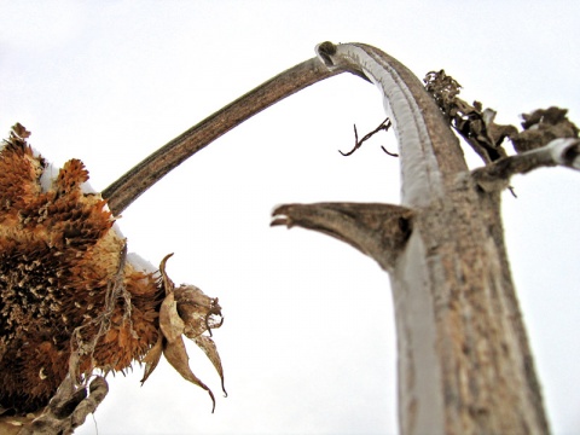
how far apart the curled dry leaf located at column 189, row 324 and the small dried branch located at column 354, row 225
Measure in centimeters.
Measured point to point, the curled dry leaf located at column 189, row 324 and the small dried branch located at column 354, row 225 are 20.3 cm apart.
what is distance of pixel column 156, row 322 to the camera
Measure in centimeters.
The depth of pixel column 156, row 322 is 45.9 cm.
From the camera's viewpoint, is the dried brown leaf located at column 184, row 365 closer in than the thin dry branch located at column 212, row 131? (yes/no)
yes
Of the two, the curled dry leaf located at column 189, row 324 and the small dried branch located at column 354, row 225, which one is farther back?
Looking at the curled dry leaf located at column 189, row 324 and the small dried branch located at column 354, row 225, the one further back is the curled dry leaf.
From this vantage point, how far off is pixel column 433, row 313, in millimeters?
From where the picture was taken, pixel column 433, row 313 is about 274 mm away.
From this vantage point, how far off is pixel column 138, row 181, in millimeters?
Pixel column 138, row 181 lies at roughly 541 mm from the camera.
